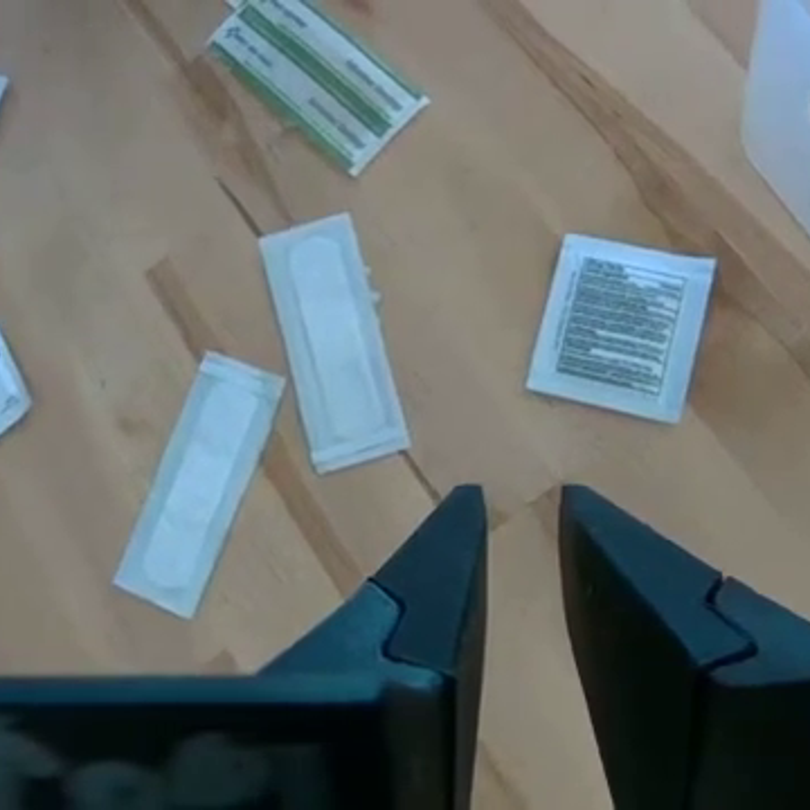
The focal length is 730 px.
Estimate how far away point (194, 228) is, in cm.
27.6
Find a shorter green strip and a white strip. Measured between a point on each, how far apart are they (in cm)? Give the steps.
Shorter green strip: pixel (273, 97), depth ≈ 27.9 cm
White strip: pixel (228, 415), depth ≈ 26.2 cm
Difference in the image plane ≈ 12.2 cm
Depth difference = 27.9 − 26.2 = 1.7 cm
Distance = √(difference in the image plane² + depth difference²) = √(12.2² + 1.7²) = 12.3 cm
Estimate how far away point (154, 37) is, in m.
0.292
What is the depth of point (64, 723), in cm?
3.3
